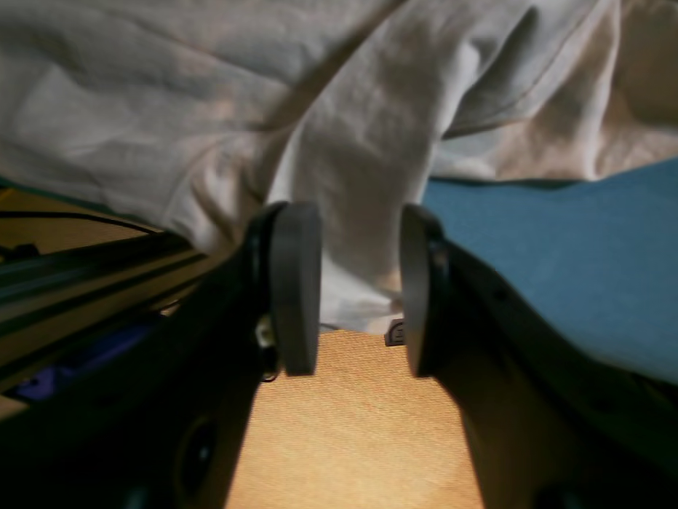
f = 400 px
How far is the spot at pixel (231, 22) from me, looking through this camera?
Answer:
6.4 in
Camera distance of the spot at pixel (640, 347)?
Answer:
6.8 in
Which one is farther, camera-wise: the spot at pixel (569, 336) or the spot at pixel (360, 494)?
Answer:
the spot at pixel (360, 494)
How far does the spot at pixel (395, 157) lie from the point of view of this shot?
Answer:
5.0 in
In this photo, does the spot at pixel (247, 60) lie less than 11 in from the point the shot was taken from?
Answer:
yes
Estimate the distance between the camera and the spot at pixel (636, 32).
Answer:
5.5 in
